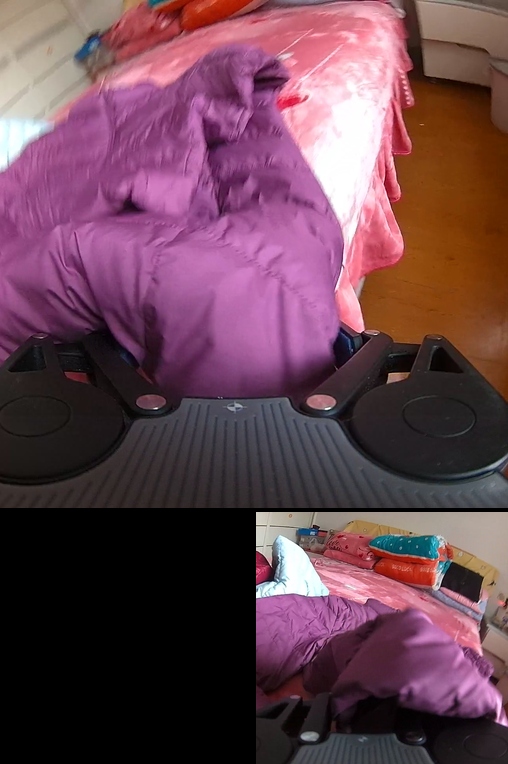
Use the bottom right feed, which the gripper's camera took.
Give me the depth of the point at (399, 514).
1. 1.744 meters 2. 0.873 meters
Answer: 1
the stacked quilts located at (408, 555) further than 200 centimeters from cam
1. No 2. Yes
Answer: 1
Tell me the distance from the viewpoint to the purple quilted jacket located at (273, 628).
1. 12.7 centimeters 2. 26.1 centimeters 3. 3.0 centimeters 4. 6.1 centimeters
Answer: 2
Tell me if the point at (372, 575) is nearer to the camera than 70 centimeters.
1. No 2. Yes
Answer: 1
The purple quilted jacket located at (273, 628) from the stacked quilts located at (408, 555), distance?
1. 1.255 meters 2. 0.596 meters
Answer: 1
